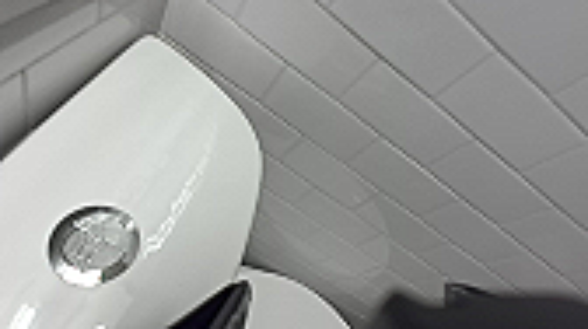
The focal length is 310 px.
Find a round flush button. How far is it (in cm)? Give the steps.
Position in the image: (92, 246)
Opposite edges: (94, 208), (94, 285)
Span in the image = 285 − 208 = 77 px
Actual span ≈ 6.0 cm
Distance from the camera = focal length × actual span / span in the image = 310 × 6.0 / 77 = 24.2 cm
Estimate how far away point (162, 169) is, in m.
0.301
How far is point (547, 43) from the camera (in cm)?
29.6
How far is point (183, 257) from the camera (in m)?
0.272
